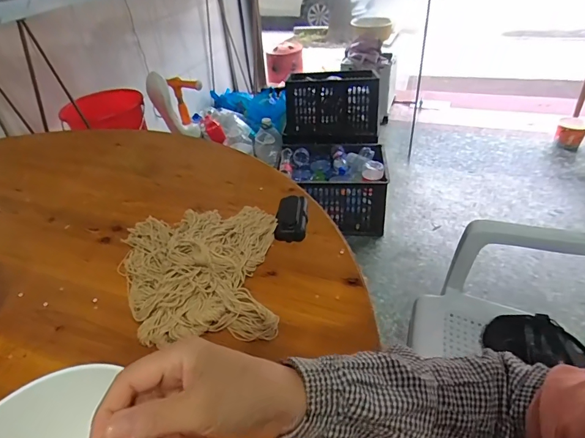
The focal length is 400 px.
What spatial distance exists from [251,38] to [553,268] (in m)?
2.122

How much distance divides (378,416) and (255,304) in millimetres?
281

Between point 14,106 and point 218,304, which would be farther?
point 14,106

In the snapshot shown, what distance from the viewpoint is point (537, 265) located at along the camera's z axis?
157.2 cm

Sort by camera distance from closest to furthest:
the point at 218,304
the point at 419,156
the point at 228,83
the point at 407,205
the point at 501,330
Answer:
1. the point at 218,304
2. the point at 501,330
3. the point at 407,205
4. the point at 419,156
5. the point at 228,83

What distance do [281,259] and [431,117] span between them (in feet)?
7.873

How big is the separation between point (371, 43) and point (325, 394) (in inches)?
89.40

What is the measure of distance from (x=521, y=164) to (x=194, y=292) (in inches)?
88.47

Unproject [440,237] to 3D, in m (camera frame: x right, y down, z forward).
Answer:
(0.657, 0.080, 1.774)

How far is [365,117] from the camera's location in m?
1.910

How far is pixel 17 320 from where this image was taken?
21.63 inches

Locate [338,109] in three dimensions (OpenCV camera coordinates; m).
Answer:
(0.212, -0.508, 1.862)

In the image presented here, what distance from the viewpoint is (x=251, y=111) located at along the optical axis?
2424 millimetres

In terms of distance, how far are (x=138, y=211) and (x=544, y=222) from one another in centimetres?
179.9

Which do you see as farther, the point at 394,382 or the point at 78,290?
the point at 78,290

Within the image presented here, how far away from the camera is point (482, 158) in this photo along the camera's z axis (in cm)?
228.6

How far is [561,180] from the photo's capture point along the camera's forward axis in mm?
2059

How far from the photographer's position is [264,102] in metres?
2.343

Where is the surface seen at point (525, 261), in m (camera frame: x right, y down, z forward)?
(0.915, 0.167, 1.573)

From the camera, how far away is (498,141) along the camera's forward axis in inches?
96.22

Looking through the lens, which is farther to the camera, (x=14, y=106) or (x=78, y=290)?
(x=14, y=106)

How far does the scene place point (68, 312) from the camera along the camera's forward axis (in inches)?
21.96

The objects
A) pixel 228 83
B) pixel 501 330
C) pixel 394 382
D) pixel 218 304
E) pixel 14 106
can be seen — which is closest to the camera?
pixel 394 382
